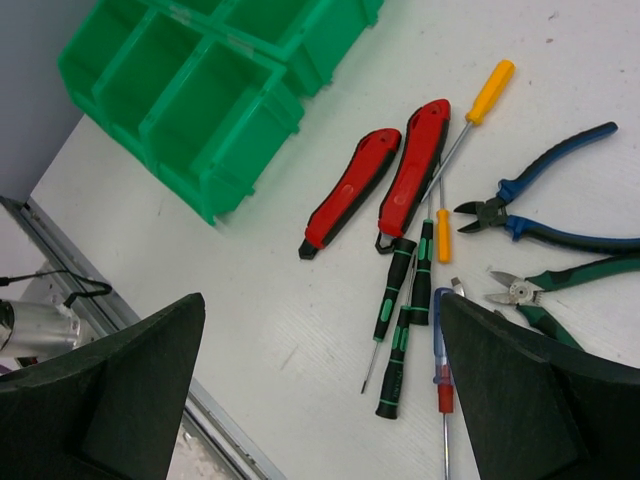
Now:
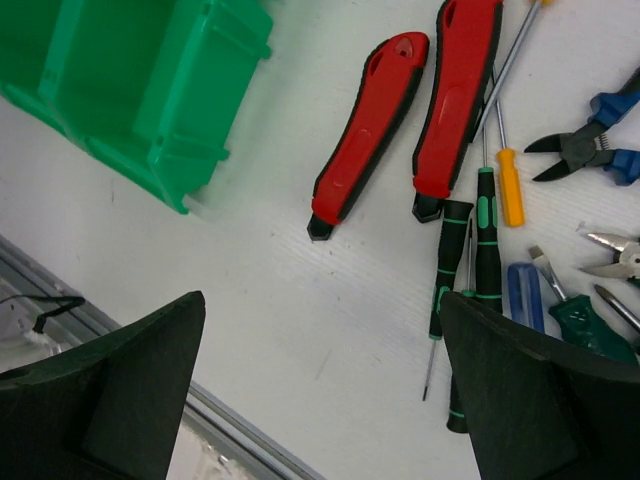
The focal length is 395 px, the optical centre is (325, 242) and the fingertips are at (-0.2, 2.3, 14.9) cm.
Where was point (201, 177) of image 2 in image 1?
[231, 203]
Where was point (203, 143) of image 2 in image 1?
[240, 177]
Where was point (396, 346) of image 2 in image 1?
[347, 347]
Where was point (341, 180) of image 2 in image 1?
[328, 216]
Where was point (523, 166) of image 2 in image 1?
[453, 222]
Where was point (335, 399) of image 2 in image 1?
[292, 388]
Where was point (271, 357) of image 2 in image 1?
[249, 349]
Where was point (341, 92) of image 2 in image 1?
[340, 161]
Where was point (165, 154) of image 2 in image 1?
[213, 175]
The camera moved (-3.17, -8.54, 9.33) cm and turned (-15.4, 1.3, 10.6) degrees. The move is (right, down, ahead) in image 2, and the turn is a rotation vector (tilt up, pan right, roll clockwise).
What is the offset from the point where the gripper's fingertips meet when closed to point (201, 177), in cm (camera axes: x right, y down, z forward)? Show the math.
Match in image 1: (231, 203)
Lens distortion: small
Without the rotation = (231, 203) rotated by (15.4, -1.3, -10.6) degrees = (199, 111)
Parallax in y = 111 - 177 = -66 px
Pixels from centre = 111 - 242 = -131 px
Depth = (focal length * move down - pixels from centre * move ahead) / parallax = (395 * (-8.54) - (-131) * 9.33) / (-66) = (-3373.3 - (-1222.23)) / (-66) = -2151.07 / (-66) = 32.6 cm
Right of the camera = (x - centre x) * depth / focal length = (201 - 325) * 32.6 / 395 = -10.2 cm
Down from the camera = (y - centre y) * depth / focal length = (177 - 242) * 32.6 / 395 = -5.4 cm
From the fingertips = (right, down, depth) - fingertips = (-10.2, -5.4, 32.6) - (-0.2, 2.3, 14.9) = (-10.0, -7.7, 17.7) cm
If I closed now, would that point be between the fingertips? no
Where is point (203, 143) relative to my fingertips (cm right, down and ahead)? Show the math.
Match in image 1: (240, 177)
Lens distortion: small
Without the rotation = (240, 177) rotated by (15.4, -1.3, -10.6) degrees = (202, 80)
Parallax in y = 80 - 143 = -63 px
Pixels from centre = 80 - 242 = -162 px
Depth = (focal length * move down - pixels from centre * move ahead) / parallax = (395 * (-8.54) - (-162) * 9.33) / (-63) = (-3373.3 - (-1511.46)) / (-63) = -1861.84 / (-63) = 29.6 cm
Right of the camera = (x - centre x) * depth / focal length = (203 - 325) * 29.6 / 395 = -9.1 cm
Down from the camera = (y - centre y) * depth / focal length = (143 - 242) * 29.6 / 395 = -7.4 cm
From the fingertips = (right, down, depth) - fingertips = (-9.1, -7.4, 29.6) - (-0.2, 2.3, 14.9) = (-8.9, -9.7, 14.7) cm
If I closed now, would that point be between the fingertips? no
